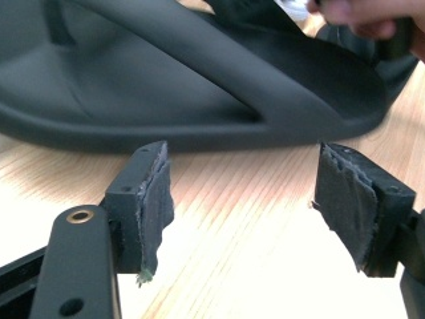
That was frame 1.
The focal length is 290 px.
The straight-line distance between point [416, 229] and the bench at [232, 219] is 0.142 meters.
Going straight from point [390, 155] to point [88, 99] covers 0.278 meters.
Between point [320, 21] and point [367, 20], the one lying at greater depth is point [320, 21].
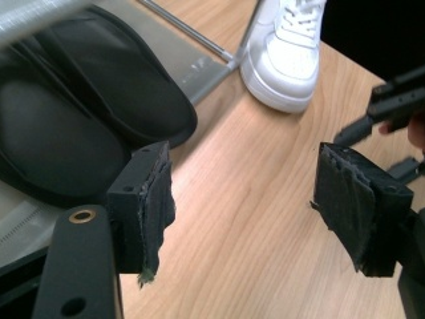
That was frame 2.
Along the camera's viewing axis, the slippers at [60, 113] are 0.276 meters out.
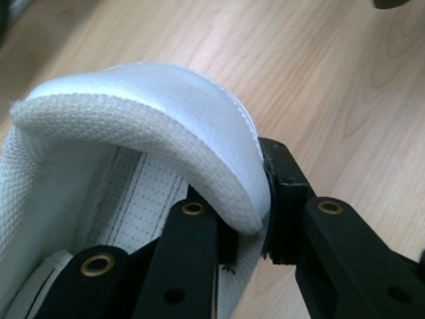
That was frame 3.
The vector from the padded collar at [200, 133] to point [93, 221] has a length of 0.095 meters.
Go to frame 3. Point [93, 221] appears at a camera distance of 0.140 meters.
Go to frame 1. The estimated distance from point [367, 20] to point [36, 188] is 0.231 meters.
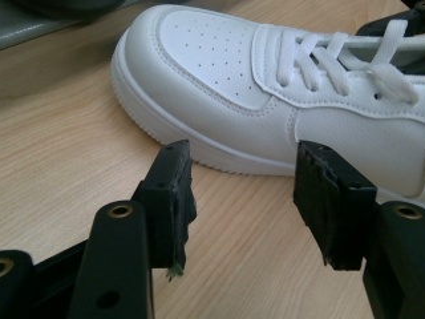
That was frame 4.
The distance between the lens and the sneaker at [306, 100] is 0.153 meters.
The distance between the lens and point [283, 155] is 0.170 meters.
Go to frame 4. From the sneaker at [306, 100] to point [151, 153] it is 0.098 meters.
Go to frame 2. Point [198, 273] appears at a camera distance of 0.268 meters.
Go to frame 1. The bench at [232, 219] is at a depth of 0.204 meters.
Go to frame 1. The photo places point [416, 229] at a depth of 0.069 meters.
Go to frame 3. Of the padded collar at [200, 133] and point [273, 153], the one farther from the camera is point [273, 153].
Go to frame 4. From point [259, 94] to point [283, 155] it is 0.039 meters.
